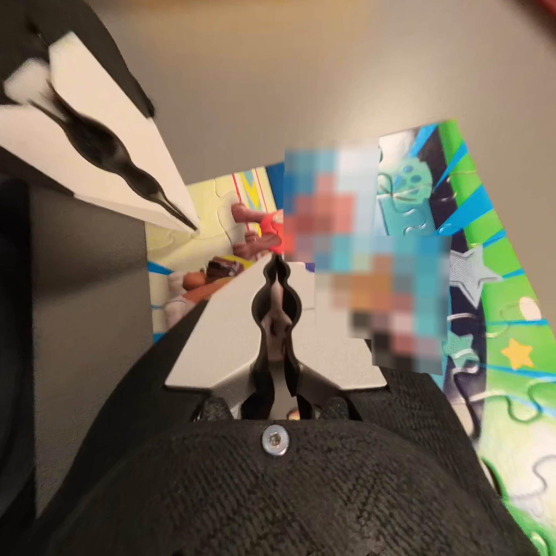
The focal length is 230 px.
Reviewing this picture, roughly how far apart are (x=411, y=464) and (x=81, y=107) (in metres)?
0.187

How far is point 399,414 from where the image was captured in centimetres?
5.8

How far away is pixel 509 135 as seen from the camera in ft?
0.526

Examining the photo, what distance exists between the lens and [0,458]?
0.183m

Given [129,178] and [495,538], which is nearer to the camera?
[495,538]

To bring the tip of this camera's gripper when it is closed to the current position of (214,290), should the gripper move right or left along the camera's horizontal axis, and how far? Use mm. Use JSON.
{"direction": "left", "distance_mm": 42}

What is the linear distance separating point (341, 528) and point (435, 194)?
0.179 metres

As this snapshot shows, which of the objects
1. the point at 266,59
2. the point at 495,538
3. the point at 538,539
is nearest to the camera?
the point at 495,538

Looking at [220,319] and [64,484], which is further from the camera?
[220,319]

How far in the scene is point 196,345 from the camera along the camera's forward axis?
7.7cm

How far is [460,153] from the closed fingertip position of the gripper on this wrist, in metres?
0.145

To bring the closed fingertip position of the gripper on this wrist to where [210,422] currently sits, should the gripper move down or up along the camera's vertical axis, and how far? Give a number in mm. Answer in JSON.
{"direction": "down", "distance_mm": 46}

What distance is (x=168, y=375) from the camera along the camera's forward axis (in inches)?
2.66

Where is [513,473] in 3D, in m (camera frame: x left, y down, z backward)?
(-0.121, 0.100, -0.120)

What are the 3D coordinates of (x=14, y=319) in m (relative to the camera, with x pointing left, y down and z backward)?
(0.228, 0.036, -0.202)

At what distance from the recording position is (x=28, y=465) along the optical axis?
20.0cm

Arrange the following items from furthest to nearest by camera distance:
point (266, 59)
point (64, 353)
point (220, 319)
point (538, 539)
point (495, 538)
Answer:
1. point (266, 59)
2. point (64, 353)
3. point (538, 539)
4. point (220, 319)
5. point (495, 538)

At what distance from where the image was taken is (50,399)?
149mm

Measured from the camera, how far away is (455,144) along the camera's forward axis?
0.162m

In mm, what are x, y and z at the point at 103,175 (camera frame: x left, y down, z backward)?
(95, -56, -127)

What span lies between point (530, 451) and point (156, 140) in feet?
0.858

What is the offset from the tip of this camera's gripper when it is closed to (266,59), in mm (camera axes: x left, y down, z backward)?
(9, -168, -41)

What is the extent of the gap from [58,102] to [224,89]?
4.68 inches

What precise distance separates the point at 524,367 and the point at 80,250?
0.962 feet

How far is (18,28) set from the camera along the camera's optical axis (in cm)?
10.0

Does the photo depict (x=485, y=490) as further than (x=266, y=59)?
No
